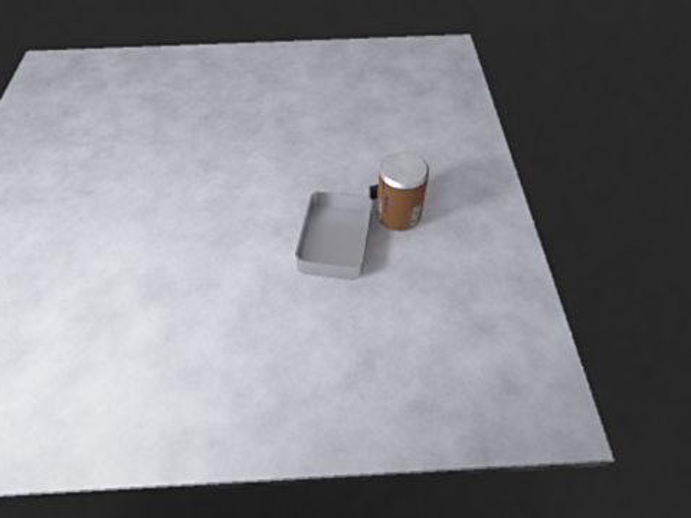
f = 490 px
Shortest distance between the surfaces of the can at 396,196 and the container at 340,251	1 cm
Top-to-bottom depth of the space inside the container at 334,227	3 cm
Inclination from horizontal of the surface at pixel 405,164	0°
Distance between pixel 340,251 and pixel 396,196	13 cm
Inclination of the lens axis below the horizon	56°
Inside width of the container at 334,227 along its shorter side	9 cm
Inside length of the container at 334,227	13 cm
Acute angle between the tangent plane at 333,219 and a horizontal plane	0°
